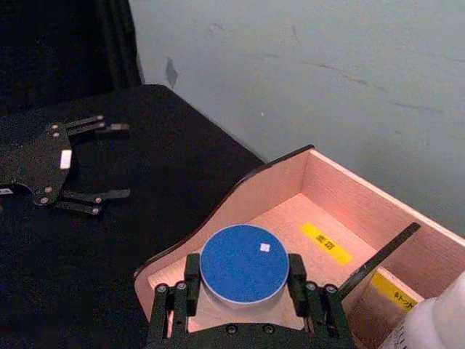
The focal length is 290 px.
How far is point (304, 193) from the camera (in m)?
0.297
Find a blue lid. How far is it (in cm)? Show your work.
Pixel: (243, 262)
Edges: (200, 264), (288, 264)
Size in the image = 288 - 200 = 88 px
True size ~ 4.6 cm
Distance = focal length * true size / size in the image = 290 * 4.6 / 88 = 15.2 cm
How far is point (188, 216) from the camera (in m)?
0.389
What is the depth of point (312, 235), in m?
0.258
